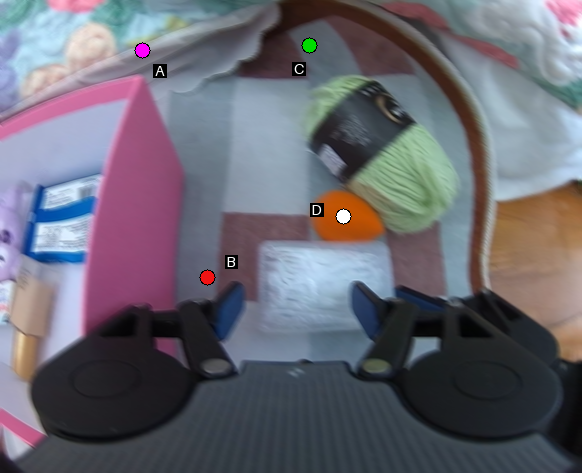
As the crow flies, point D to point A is 8 inches.
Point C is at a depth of 8 inches.
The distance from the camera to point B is 7 inches.
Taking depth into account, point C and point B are 9 inches apart.
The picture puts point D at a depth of 7 inches.
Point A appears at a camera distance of 6 inches.
